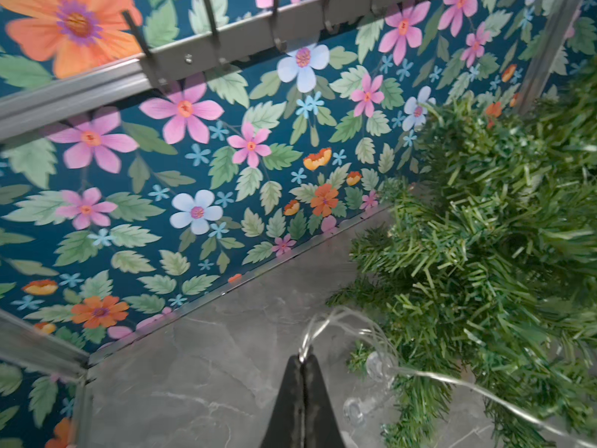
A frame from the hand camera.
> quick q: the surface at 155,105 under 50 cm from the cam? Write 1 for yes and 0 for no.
1
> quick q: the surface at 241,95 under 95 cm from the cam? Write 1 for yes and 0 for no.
1
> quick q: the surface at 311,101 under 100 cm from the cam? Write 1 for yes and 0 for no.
1
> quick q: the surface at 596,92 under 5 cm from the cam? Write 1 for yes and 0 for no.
0
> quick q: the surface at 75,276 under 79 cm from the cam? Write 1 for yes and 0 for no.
1
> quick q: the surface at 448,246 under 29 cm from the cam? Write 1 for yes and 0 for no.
1
